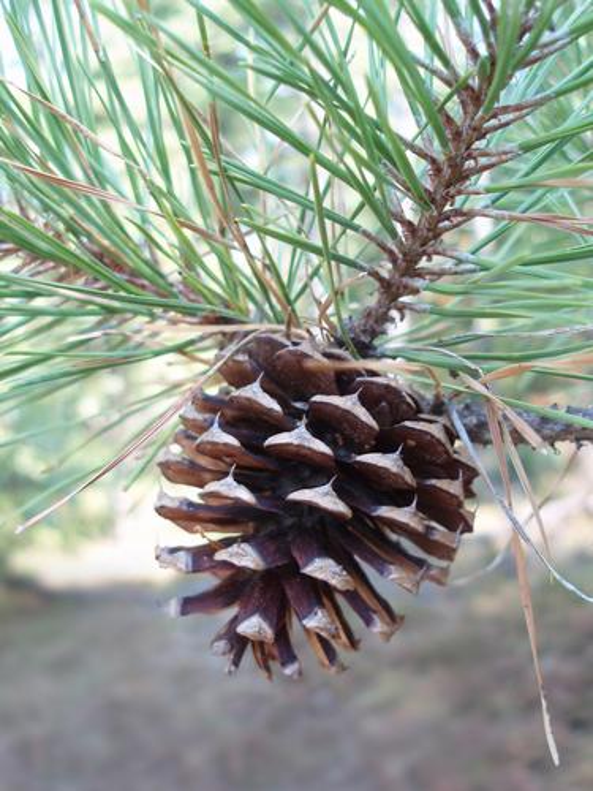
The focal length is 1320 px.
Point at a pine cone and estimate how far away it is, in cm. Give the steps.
Location: (312, 500)
Edges: (261, 668), (350, 358)
Span in pixels = √((350 − 261)² + (668 − 358)²) = 323 px
Real span ≈ 7.0 cm
Depth = focal length × real span ÷ span in pixels = 1320 × 7.0 ÷ 323 = 28.6 cm
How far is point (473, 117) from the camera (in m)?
0.245
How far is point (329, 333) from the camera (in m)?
0.293
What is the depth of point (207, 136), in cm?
26.7
